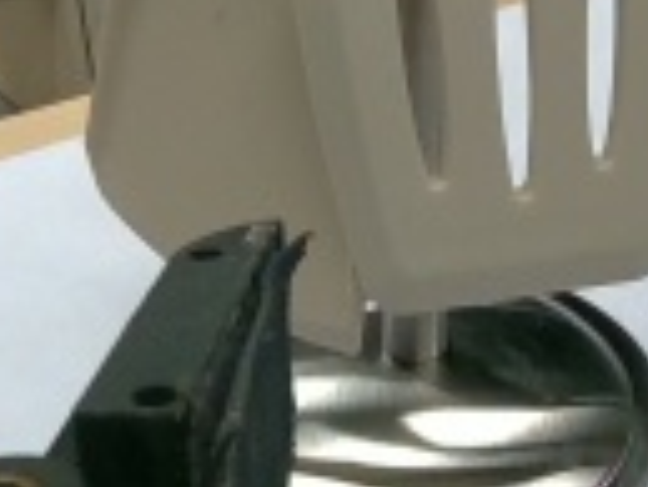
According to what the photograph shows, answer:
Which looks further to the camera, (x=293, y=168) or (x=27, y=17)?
(x=27, y=17)

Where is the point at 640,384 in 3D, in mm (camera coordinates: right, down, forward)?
(95, 42, 318)

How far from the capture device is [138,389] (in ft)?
0.251

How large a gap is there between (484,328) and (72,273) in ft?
0.487

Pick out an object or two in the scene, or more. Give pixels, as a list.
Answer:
- slotted spatula [504, 47]

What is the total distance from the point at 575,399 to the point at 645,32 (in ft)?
0.482

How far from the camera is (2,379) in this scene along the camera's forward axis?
0.341 metres

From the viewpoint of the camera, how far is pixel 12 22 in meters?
1.728

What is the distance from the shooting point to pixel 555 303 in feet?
1.149

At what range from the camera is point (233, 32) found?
224 millimetres

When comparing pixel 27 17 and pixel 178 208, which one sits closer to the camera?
pixel 178 208

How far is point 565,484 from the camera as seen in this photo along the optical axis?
28.3 centimetres

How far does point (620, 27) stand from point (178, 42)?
0.092m

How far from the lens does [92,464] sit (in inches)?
2.92

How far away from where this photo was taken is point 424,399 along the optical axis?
30.9 centimetres

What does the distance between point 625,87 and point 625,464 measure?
0.436 ft

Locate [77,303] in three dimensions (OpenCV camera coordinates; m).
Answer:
(-0.081, 0.020, 0.374)
